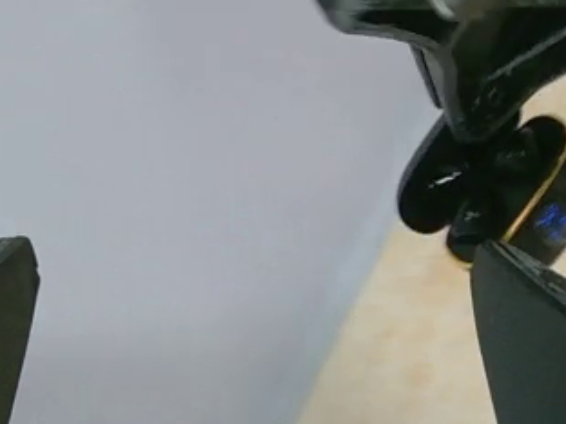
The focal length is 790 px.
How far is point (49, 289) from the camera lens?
65.7cm

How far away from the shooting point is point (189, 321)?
28.30 inches

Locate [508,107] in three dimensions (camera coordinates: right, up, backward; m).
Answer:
(0.065, 0.030, -0.227)

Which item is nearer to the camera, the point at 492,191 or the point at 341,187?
the point at 492,191

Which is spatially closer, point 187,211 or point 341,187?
point 187,211

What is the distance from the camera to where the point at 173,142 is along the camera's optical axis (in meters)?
0.67

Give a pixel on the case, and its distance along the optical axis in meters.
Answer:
(503, 194), 0.235 meters

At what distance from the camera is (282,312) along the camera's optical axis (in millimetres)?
757

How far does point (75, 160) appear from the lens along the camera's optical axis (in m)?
0.64

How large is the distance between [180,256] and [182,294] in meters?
0.04

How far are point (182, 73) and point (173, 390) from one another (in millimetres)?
293

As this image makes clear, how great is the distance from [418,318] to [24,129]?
35.8cm

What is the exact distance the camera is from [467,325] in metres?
0.62

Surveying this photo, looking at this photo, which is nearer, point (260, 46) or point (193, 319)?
point (260, 46)

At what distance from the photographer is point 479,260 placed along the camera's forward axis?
0.483 ft

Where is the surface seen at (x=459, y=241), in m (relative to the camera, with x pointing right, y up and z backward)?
(0.053, -0.009, -0.241)

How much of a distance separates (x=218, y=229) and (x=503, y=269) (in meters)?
0.58

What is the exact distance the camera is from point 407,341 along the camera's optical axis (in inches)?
26.41
